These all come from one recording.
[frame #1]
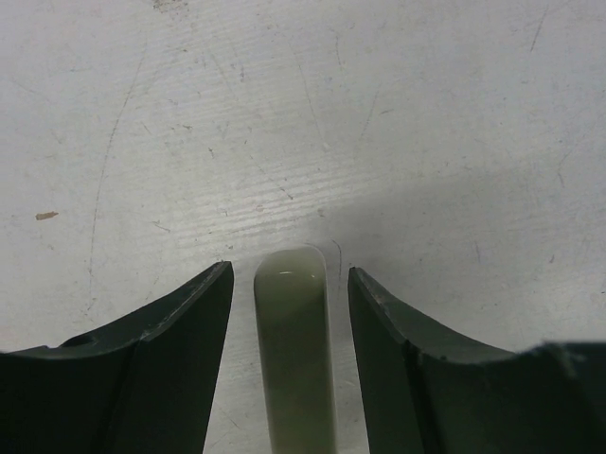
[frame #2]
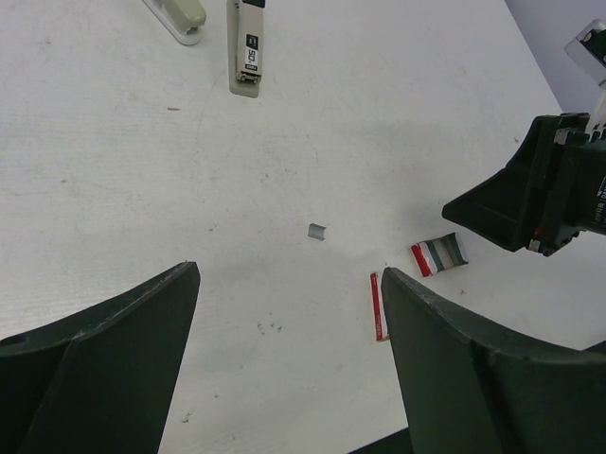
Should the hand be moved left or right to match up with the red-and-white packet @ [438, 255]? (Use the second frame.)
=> right
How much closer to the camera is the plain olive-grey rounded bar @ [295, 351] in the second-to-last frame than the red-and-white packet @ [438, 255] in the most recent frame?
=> 11.3 in
